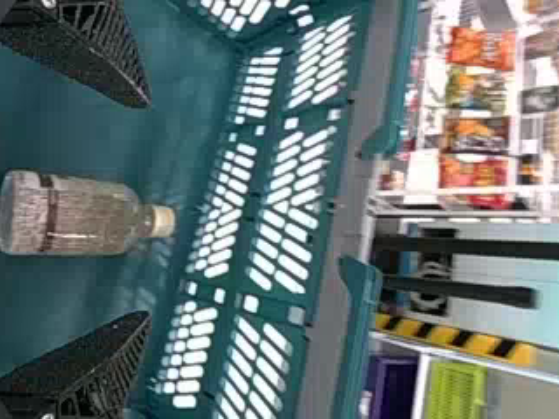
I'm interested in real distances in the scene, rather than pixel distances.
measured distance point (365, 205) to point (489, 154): 118.6 cm
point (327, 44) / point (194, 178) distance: 20.4 cm
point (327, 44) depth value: 35.7 cm
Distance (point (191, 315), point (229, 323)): 6.3 cm
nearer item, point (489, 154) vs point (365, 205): point (365, 205)
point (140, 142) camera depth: 40.0 cm
